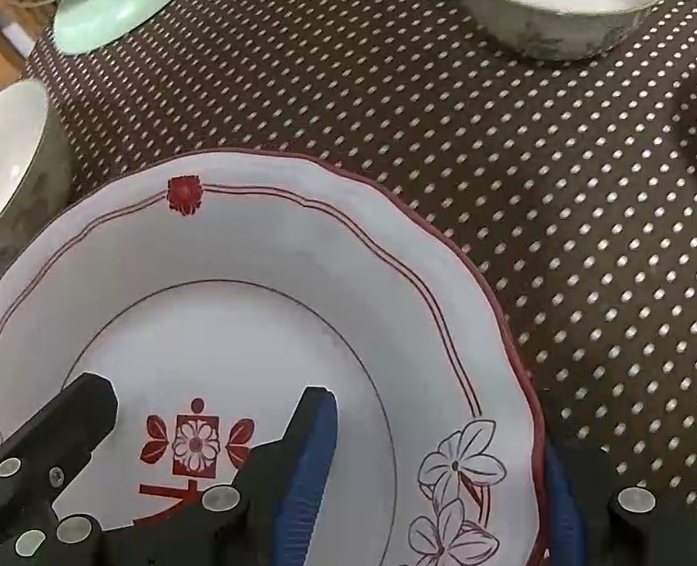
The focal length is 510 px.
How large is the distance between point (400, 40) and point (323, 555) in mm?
274

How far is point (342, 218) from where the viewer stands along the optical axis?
126 millimetres

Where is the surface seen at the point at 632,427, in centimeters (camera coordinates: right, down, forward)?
(11.6, 6.2, 18.0)

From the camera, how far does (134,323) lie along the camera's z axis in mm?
148

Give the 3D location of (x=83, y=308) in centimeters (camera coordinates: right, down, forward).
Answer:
(-8.5, 0.8, 14.5)

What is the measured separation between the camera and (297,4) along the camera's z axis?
317 millimetres

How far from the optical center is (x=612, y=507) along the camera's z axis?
69 mm

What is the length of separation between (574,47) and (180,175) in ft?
0.614

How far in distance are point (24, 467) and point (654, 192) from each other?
267mm

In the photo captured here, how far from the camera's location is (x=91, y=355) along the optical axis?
0.482ft

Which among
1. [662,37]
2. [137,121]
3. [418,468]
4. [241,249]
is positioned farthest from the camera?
[137,121]

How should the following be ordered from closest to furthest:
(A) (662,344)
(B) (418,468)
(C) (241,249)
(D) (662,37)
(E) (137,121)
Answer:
(B) (418,468) < (C) (241,249) < (A) (662,344) < (D) (662,37) < (E) (137,121)

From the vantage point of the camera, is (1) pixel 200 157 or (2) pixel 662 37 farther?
(2) pixel 662 37

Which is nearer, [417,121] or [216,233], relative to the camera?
[216,233]

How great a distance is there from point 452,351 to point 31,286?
13.0cm

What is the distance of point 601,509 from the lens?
0.231ft

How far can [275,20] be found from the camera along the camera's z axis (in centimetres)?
31.5

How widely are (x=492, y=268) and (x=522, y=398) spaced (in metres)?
0.130

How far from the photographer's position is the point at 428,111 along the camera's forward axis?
256mm

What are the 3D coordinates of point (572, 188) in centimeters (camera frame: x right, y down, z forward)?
(10.6, -4.5, 22.2)

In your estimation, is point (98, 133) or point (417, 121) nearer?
point (417, 121)

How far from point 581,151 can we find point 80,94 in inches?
14.29

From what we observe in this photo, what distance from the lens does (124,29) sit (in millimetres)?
357
